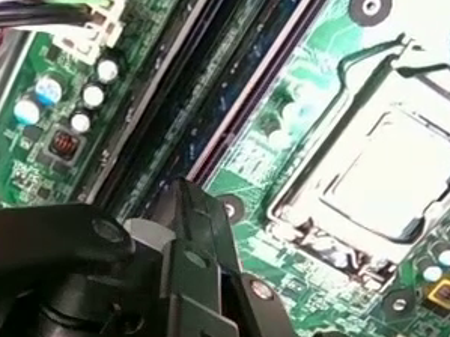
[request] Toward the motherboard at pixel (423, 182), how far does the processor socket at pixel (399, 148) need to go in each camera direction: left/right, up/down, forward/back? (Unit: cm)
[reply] 1.0 cm right; 1.0 cm down; 0.5 cm forward
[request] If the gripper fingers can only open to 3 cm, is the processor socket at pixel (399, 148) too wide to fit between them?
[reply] yes
